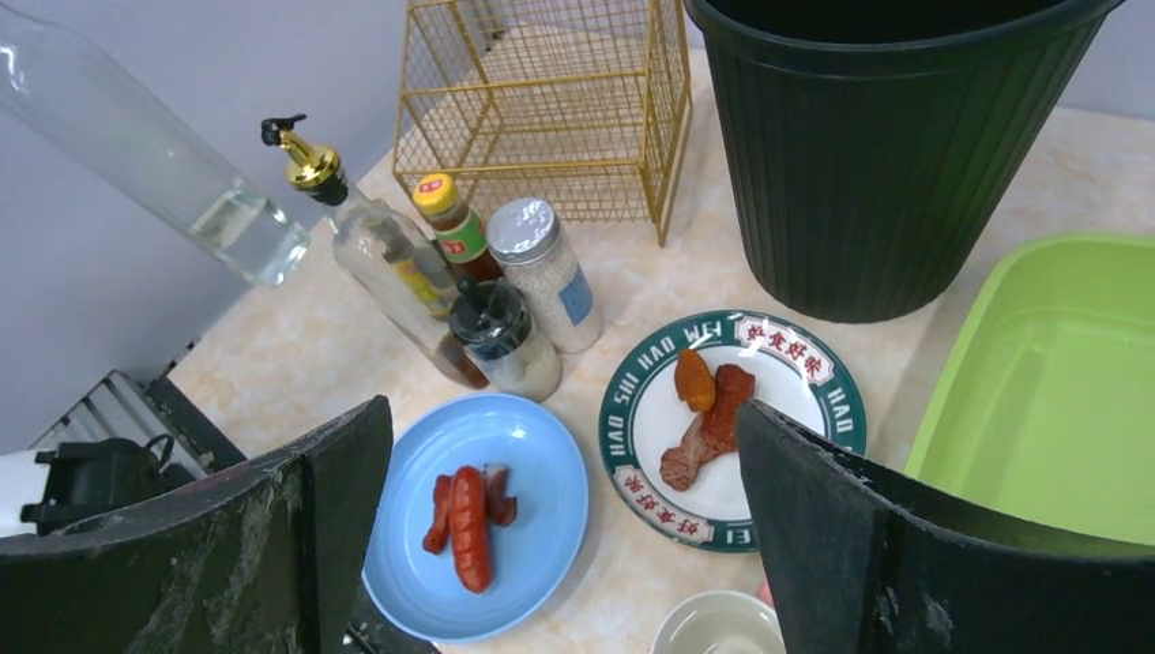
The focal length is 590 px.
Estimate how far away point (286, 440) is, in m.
0.593
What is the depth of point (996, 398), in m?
0.427
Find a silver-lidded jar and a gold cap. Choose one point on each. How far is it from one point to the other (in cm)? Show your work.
Silver-lidded jar: at (531, 251), depth ≈ 43.8 cm
Gold cap: at (435, 194), depth ≈ 43.3 cm
Difference across the image ≈ 8.2 cm
Depth difference = 43.8 - 43.3 = 0.5 cm
Total distance = √(difference across the image² + depth difference²) = √(8.2² + 0.5²) = 8.2 cm
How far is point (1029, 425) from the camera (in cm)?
41.2
